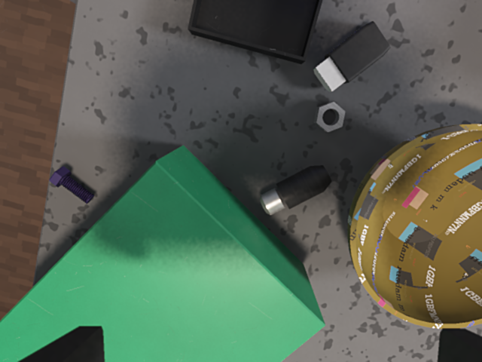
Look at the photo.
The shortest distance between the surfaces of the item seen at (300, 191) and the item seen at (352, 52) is 4.5 cm.
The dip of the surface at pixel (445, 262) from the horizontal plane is 40°.
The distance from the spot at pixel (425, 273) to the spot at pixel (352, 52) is 14.7 cm.
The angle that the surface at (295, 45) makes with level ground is 0°.
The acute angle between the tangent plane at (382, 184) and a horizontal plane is 39°.
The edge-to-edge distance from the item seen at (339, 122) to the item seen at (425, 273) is 3.1 cm.
